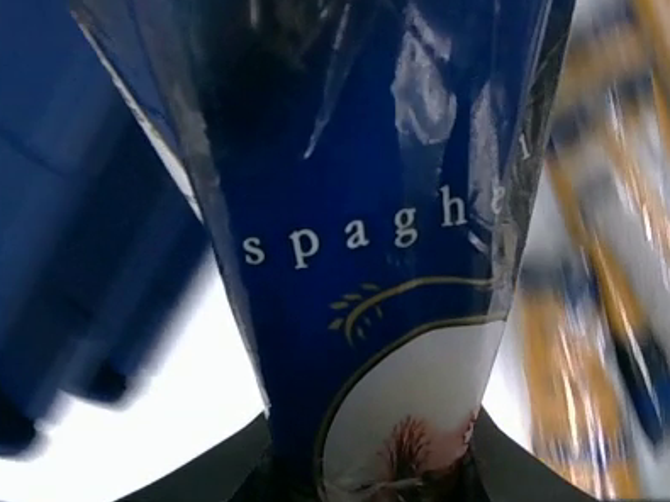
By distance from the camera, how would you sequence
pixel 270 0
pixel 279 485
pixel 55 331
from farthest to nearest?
pixel 55 331 > pixel 279 485 > pixel 270 0

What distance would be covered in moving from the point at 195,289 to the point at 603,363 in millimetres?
278

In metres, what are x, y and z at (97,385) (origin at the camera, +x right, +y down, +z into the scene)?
(-0.160, 0.092, 0.463)

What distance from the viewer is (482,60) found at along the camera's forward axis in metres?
0.068

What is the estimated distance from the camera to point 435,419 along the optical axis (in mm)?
93

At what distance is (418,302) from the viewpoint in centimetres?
8.2

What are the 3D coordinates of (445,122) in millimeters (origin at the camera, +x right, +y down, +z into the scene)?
(12, -13, 70)

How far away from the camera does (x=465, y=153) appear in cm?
7.3

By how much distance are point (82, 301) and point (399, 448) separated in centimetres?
30.0

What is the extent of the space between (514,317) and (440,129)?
374 millimetres

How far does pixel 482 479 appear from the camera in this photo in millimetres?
82

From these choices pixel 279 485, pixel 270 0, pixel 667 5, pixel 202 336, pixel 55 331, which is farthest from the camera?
pixel 202 336

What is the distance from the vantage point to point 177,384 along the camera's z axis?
479mm

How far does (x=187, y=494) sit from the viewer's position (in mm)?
79

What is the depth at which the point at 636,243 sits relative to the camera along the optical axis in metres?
0.375

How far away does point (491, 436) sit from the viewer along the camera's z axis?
0.097m

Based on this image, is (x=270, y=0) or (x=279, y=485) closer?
(x=270, y=0)

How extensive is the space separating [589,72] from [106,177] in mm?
283

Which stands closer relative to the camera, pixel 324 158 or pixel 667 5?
pixel 324 158

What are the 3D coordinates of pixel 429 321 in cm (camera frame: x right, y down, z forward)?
(1.2, 0.9, 8.3)

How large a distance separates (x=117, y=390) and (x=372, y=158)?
446 millimetres

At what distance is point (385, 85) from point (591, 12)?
41.9 cm

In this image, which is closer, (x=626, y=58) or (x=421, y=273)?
(x=421, y=273)
